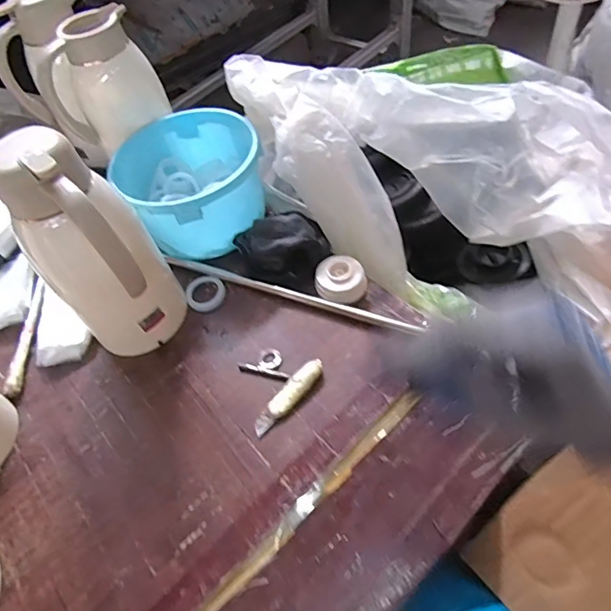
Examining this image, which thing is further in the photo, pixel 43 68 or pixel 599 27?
pixel 599 27

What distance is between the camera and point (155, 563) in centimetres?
47.7

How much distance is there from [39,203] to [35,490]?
12.85 inches

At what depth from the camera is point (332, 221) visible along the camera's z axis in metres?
0.659

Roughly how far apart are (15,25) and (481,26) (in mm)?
2171

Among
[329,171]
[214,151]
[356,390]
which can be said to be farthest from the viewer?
[214,151]

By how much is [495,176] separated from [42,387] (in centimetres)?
68.3

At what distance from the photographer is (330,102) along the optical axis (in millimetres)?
773

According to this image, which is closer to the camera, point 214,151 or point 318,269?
point 318,269

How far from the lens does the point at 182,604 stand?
0.454 metres

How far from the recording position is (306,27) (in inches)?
81.84

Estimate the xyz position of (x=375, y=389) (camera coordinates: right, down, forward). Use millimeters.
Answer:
(83, 99, 559)

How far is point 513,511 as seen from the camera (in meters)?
0.485

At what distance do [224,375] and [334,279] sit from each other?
0.189m

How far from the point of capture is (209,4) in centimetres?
213.6

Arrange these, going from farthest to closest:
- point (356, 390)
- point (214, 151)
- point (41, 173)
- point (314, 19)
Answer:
point (314, 19)
point (214, 151)
point (356, 390)
point (41, 173)

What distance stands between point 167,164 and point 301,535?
1.930 feet

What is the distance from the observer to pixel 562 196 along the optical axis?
0.647m

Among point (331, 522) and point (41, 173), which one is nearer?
point (41, 173)

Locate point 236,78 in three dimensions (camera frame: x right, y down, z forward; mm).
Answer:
(-102, -337, 698)

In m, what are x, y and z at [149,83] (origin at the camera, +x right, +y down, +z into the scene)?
(-0.242, -0.346, 0.730)

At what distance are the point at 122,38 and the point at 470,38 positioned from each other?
6.861 ft

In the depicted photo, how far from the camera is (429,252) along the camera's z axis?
33.65 inches
